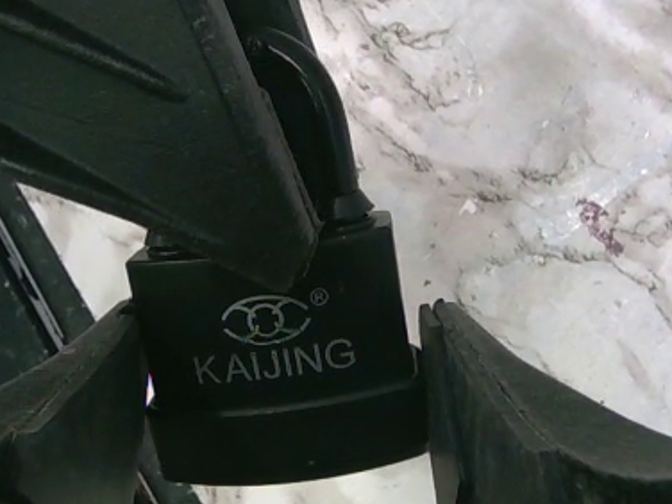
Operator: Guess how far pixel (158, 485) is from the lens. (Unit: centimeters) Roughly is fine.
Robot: Pixel (158, 485) sits about 32 centimeters away.
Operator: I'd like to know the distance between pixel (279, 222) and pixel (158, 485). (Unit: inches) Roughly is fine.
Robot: Best guess: 10 inches.
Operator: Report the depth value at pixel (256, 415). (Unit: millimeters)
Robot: The depth is 132 millimeters.
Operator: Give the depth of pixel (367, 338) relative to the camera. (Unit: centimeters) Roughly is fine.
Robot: 13 centimeters or so.
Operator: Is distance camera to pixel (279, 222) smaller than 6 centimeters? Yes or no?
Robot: No
